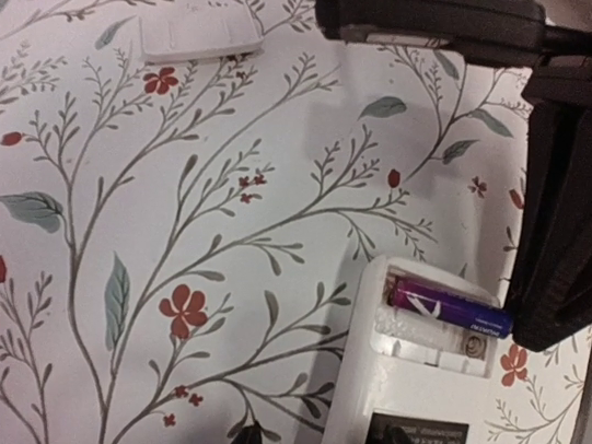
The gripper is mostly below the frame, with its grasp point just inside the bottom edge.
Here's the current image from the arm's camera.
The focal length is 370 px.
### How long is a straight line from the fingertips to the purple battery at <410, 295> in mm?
52

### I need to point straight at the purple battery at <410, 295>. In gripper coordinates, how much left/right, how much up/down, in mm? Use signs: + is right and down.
(28, -25)

